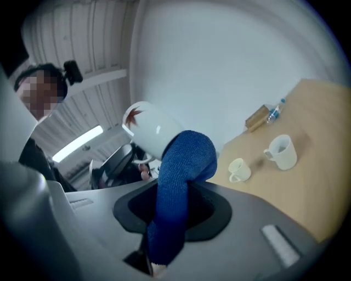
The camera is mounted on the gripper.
Which is nearer to the camera, would you say: the surface at [109, 127] or the cloth at [178, 187]? Answer: The cloth at [178, 187] is nearer.
Which is nearer to the camera, would you say: the surface at [119, 92] or the surface at [165, 171]? Answer: The surface at [165, 171] is nearer.
Which is nearer to the camera, would you say: the surface at [236, 146] or the surface at [220, 138]? Answer: The surface at [236, 146] is nearer.
Which is nearer to the camera, would you say: the surface at [113, 120] or the surface at [111, 178]? Answer: The surface at [111, 178] is nearer.
How far do you reckon the surface at [220, 138] is from the cloth at [178, 187], in mm? Answer: Somewhere around 1014 millimeters.
